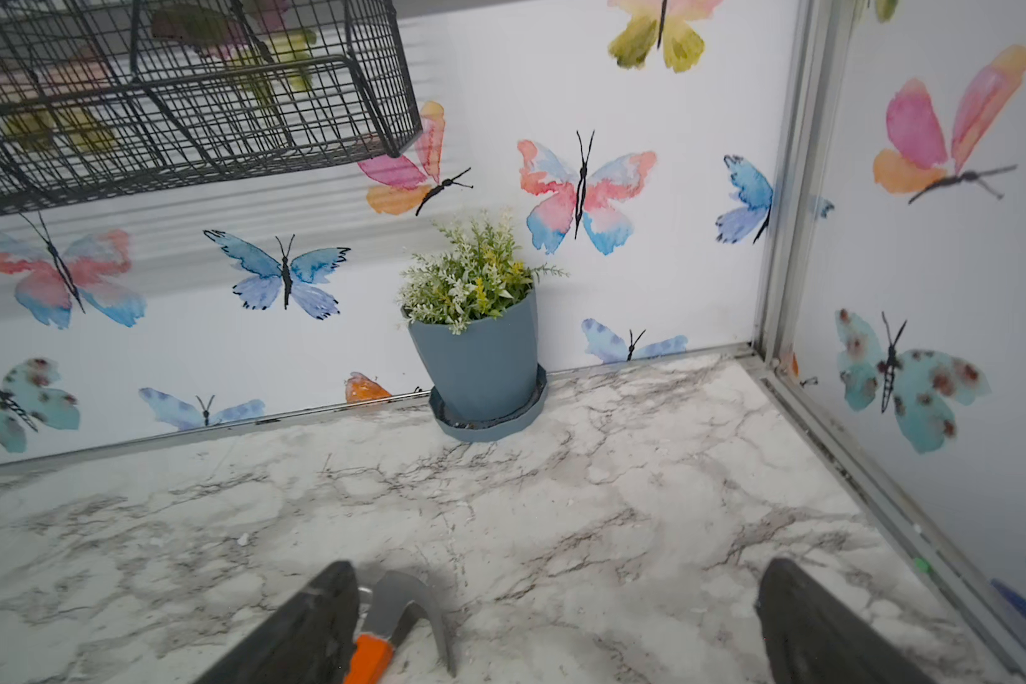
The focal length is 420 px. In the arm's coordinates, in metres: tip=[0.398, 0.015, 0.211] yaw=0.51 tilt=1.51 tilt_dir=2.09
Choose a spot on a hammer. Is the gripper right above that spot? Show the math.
Hammer: at (403, 600)
Going straight down, the gripper lands: below the picture
Offset right in the picture ≈ -0.132 m
Offset up in the picture ≈ 0.117 m
Picture right, in the arm's axes = (cos(yaw), sin(yaw)) = (cos(0.51), sin(0.51)) = (0.873, 0.488)
Picture up, in the arm's axes = (-sin(yaw), cos(yaw)) = (-0.488, 0.873)
Move = offset right × picture right + offset up × picture up = -0.132 × (0.873, 0.488) + 0.117 × (-0.488, 0.873) = (-0.172, 0.038) m
New position = tip + move = (0.398, 0.015) + (-0.172, 0.038) = (0.226, 0.053) m
Length of the move = √((-0.172)² + 0.038²) = 0.176 m
Lined up (within 0.02 m)? 0.176 ≥ 0.02, so no
